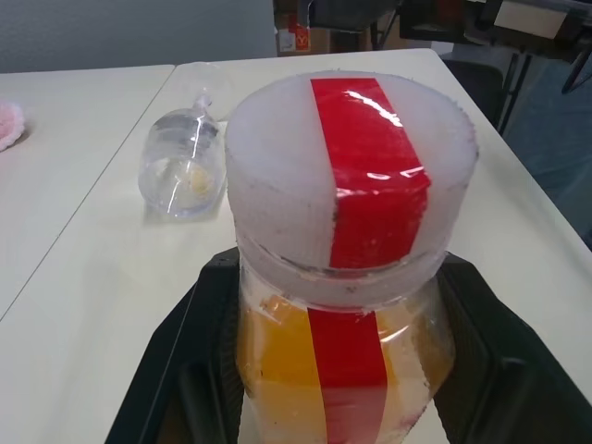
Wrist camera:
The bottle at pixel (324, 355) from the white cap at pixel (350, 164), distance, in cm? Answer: 3.2 cm.
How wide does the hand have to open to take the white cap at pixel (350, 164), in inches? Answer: 1.5 in.
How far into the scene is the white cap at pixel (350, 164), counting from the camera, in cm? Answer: 5.6 cm.
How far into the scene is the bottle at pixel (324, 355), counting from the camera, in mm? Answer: 61 mm.
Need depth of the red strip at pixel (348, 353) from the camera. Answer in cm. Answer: 6.1 cm.
